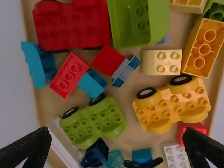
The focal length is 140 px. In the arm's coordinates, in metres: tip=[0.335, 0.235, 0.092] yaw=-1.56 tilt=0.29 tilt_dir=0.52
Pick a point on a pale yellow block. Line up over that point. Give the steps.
Pale yellow block: at (161, 62)
Spot straight below the gripper: (126, 92)
Offset right in the picture ~ 0.044 m
Offset up in the picture ~ 0.046 m
Picture right, in the arm's axes = (cos(yaw), sin(yaw)) = (cos(-1.56), sin(-1.56)) = (0.011, -1.000)
Picture up, in the arm's axes = (-sin(yaw), cos(yaw)) = (1.000, 0.011)
Move = offset right * picture right + offset up * picture up = 0.044 * (0.011, -1.000) + 0.046 * (1.000, 0.011) = (0.046, -0.043) m
Target = tip + move = (0.335, 0.235) + (0.046, -0.043) = (0.381, 0.192) m
Length of the move = sqrt(0.046**2 + (-0.043)**2) = 0.063 m
Lined up before the move (within 0.02 m)? 0.063 >= 0.02, so no
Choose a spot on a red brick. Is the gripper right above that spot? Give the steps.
Red brick: at (69, 75)
Spot straight below the gripper: (126, 92)
Offset right in the picture ~ -0.082 m
Offset up in the picture ~ 0.027 m
Picture right, in the arm's axes = (cos(yaw), sin(yaw)) = (cos(-1.56), sin(-1.56)) = (0.011, -1.000)
Picture up, in the arm's axes = (-sin(yaw), cos(yaw)) = (1.000, 0.011)
Move = offset right * picture right + offset up * picture up = -0.082 * (0.011, -1.000) + 0.027 * (1.000, 0.011) = (0.026, 0.082) m
Target = tip + move = (0.335, 0.235) + (0.026, 0.082) = (0.361, 0.317) m
Length of the move = sqrt(0.026**2 + 0.082**2) = 0.086 m
Lined up (within 0.02 m)? 0.086 >= 0.02, so no
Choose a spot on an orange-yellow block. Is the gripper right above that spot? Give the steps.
Orange-yellow block: at (203, 49)
Spot straight below the gripper: (126, 92)
Offset right in the picture ~ 0.094 m
Offset up in the picture ~ 0.062 m
Picture right, in the arm's axes = (cos(yaw), sin(yaw)) = (cos(-1.56), sin(-1.56)) = (0.011, -1.000)
Picture up, in the arm's axes = (-sin(yaw), cos(yaw)) = (1.000, 0.011)
Move = offset right * picture right + offset up * picture up = 0.094 * (0.011, -1.000) + 0.062 * (1.000, 0.011) = (0.063, -0.093) m
Target = tip + move = (0.335, 0.235) + (0.063, -0.093) = (0.398, 0.142) m
Length of the move = sqrt(0.063**2 + (-0.093)**2) = 0.112 m
Lined up (within 0.02 m)? 0.112 >= 0.02, so no
